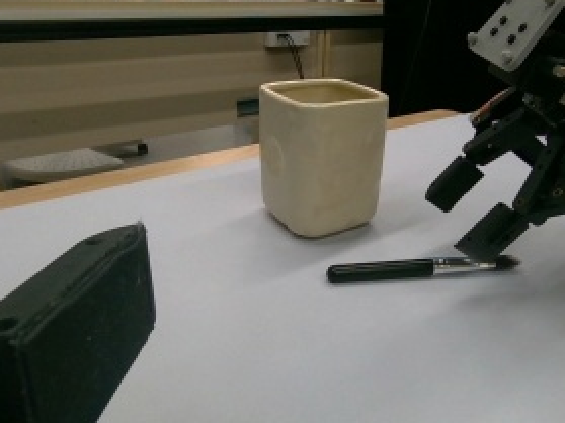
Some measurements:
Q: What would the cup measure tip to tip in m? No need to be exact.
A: roughly 0.13 metres
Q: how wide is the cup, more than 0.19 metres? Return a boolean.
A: false
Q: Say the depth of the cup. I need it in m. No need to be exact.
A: roughly 0.30 metres
